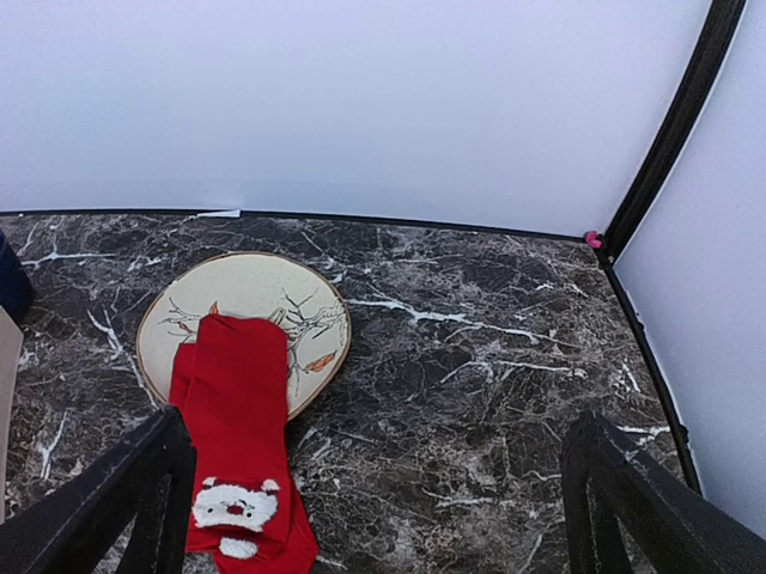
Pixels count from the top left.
Robot, how far are your fingertips from the beige plate seen at (254, 284)?
approx 14 in
